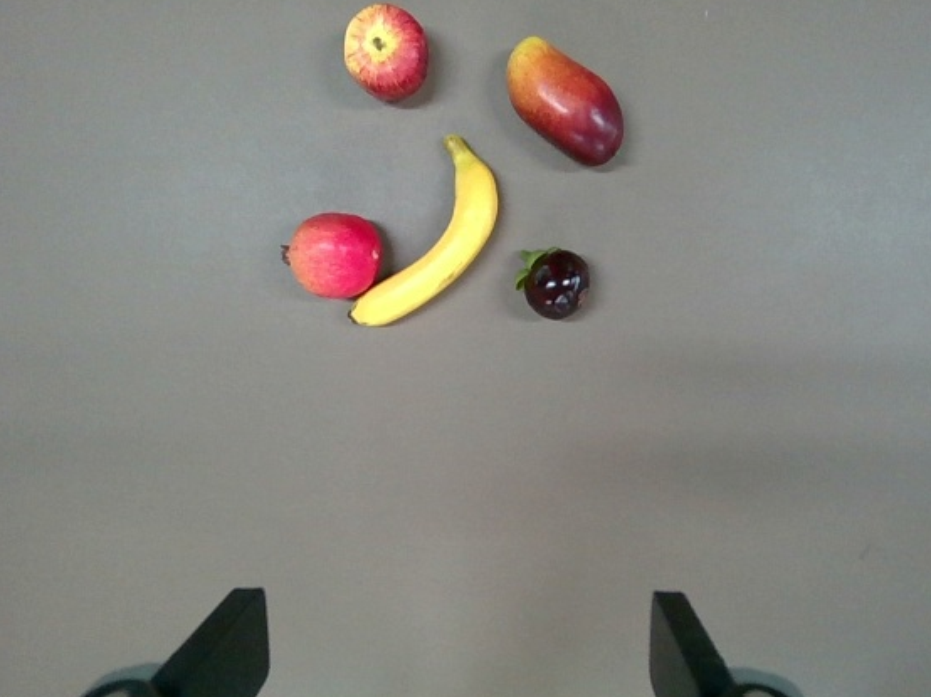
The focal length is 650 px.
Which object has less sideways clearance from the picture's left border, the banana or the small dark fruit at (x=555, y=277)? the banana
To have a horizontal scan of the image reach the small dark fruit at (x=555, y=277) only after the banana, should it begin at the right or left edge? left
